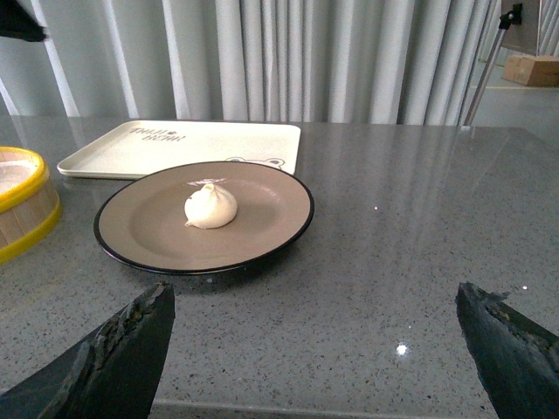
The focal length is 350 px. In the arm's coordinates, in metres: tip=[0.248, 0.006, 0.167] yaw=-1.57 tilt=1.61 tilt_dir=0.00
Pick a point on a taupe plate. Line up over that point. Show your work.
Taupe plate: pixel (141, 229)
Going straight down, the gripper lands: below the picture
Error right in the picture ≈ -0.156 m
Error up in the picture ≈ 0.234 m
Picture right, in the arm's axes = (cos(yaw), sin(yaw)) = (cos(-1.57), sin(-1.57)) = (0.001, -1.000)
Picture up, in the arm's axes = (-sin(yaw), cos(yaw)) = (1.000, 0.001)
Move = error right * picture right + error up * picture up = -0.156 * (0.001, -1.000) + 0.234 * (1.000, 0.001) = (0.234, 0.156) m
New position = tip + move = (0.248, 0.006) + (0.234, 0.156) = (0.482, 0.162) m
Distance to move = sqrt(0.234^2 + 0.156^2) = 0.281 m
Already lined up (within 0.02 m)? 0.281 >= 0.02, so no
